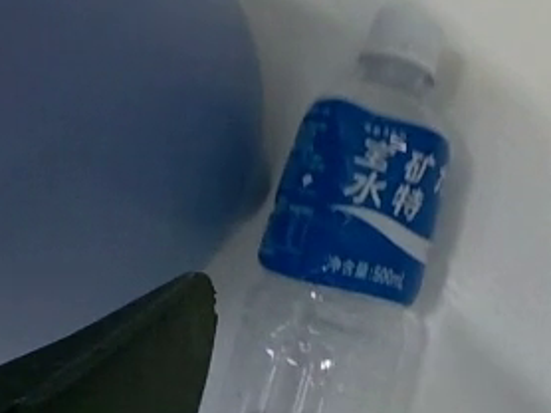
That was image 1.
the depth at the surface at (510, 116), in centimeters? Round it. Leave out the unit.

33

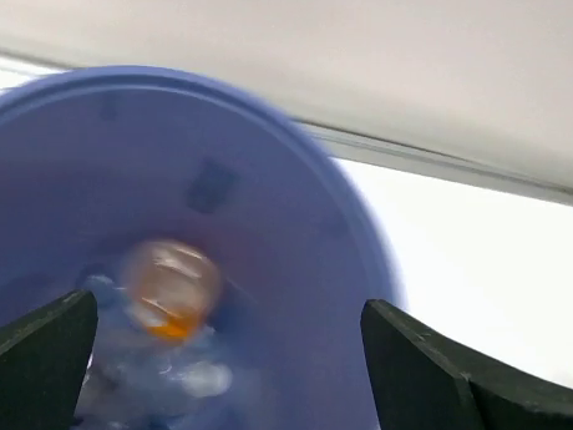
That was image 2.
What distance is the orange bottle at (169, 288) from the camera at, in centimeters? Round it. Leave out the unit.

37

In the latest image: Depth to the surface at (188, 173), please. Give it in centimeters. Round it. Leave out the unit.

33

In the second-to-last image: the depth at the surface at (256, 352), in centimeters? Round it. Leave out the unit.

35

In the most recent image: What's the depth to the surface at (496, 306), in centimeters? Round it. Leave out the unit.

64

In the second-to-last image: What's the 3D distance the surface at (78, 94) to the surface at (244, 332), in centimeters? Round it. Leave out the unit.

18

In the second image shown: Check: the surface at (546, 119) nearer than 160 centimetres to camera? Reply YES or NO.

YES.

